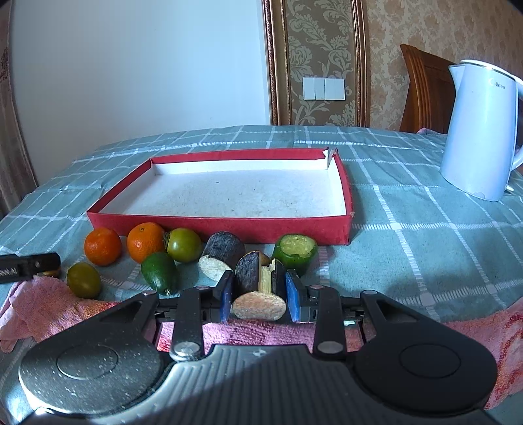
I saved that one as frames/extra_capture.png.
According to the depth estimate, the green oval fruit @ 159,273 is 7.2 in from the camera.
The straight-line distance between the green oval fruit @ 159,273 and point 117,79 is 38.8 in.
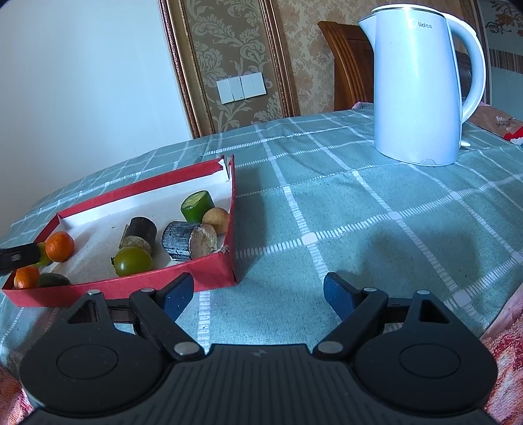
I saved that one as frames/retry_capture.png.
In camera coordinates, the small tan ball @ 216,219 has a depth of 8.6 in.
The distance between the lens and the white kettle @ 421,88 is 9.1 in.
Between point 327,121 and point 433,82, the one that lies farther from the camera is point 327,121.
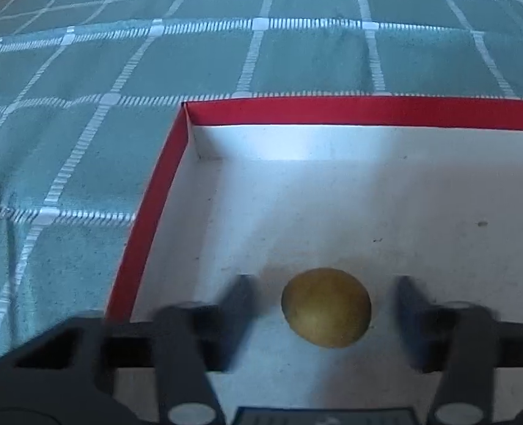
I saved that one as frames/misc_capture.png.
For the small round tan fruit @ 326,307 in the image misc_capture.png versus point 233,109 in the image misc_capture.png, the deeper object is point 233,109 in the image misc_capture.png.
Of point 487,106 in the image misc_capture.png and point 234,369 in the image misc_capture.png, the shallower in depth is point 234,369 in the image misc_capture.png.
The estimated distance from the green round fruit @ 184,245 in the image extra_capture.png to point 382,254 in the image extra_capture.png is 7.4 in.
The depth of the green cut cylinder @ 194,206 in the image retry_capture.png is 8.9 in.
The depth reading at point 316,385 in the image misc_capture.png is 5.9 in.
